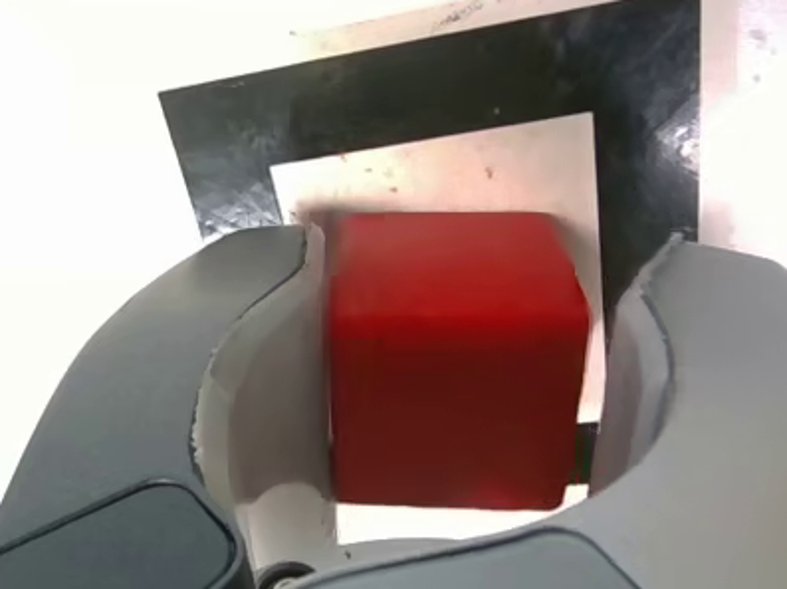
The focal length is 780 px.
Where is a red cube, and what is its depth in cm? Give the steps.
Position in the image: (454, 312)
Endpoints: (330, 360), (583, 360)
Size in the image = 583 − 330 = 253 px
True size ≈ 3.7 cm
Depth = focal length × true size ÷ size in the image = 780 × 3.7 ÷ 253 = 11.4 cm
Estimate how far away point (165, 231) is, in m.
0.162
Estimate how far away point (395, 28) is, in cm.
13.7
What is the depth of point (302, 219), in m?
0.157
